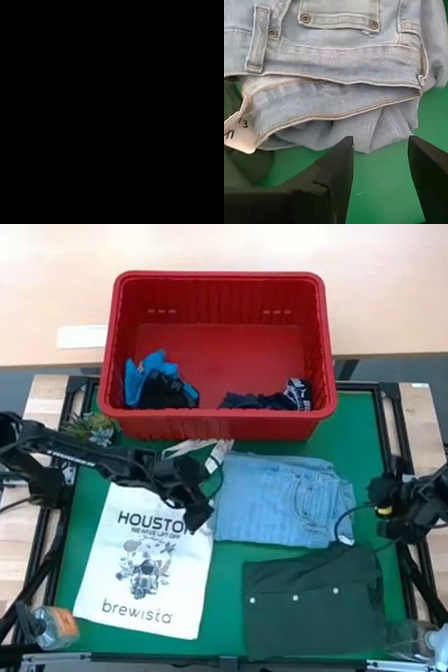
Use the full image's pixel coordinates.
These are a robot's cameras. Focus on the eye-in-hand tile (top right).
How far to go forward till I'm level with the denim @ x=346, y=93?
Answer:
Looks like 84mm.
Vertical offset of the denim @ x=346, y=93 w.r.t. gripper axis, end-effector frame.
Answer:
Approximately 7mm up.
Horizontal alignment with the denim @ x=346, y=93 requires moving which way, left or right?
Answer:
Going by the photo, left.
